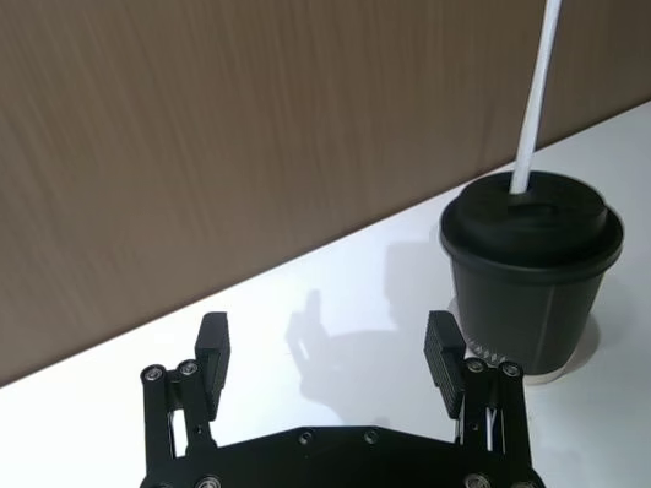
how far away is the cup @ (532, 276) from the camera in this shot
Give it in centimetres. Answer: It's roughly 20.5 cm from the lens.
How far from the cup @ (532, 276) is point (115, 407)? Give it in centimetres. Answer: About 23.4 cm.
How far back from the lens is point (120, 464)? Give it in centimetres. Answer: Close to 24.6 cm.
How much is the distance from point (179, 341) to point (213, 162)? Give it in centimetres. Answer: Approximately 12.4 cm.
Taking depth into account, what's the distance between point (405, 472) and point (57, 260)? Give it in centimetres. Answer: 27.6 cm
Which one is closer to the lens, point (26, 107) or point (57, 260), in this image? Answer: That's point (26, 107).
